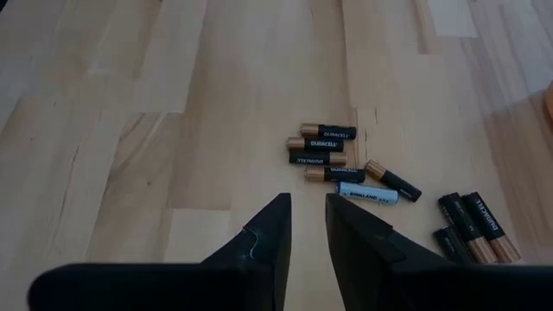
Input: I want to know how far the spot at pixel (x=362, y=43) is from the camera. Reply in plain English.
Output: In this image, the depth of the spot at pixel (x=362, y=43) is roughly 26.8 centimetres.
Input: closer one? the spot at pixel (x=51, y=244) / the spot at pixel (x=378, y=97)
Reply in plain English.
Output: Between the spot at pixel (x=51, y=244) and the spot at pixel (x=378, y=97), the one that comes first in depth is the spot at pixel (x=51, y=244).
Input: Could you tell me how far apart the spot at pixel (x=460, y=15) and the spot at pixel (x=362, y=43) really are? Reply in plain English.
Output: The spot at pixel (x=362, y=43) lies at a distance from the spot at pixel (x=460, y=15) of about 11.8 centimetres.
